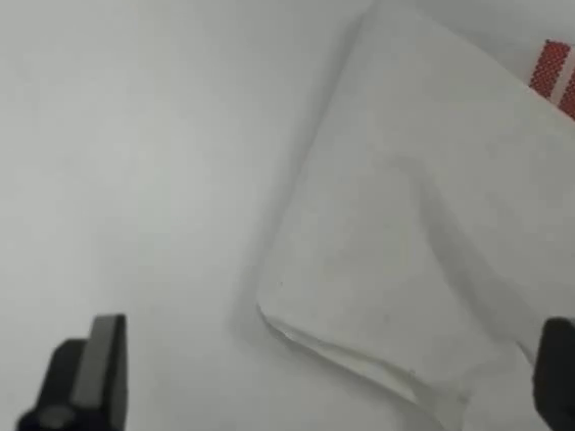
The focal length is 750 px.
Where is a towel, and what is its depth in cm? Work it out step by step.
Pixel: (488, 209)
Endpoints: (413, 401), (557, 42)
Apparent size = √((557 − 413)² + (401 − 42)²) = 387 px
Actual size ≈ 16.9 cm
Distance = focal length × actual size / apparent size = 750 × 16.9 / 387 = 32.8 cm
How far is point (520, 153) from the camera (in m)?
0.311
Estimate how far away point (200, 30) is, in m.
0.352
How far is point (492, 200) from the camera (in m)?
0.319
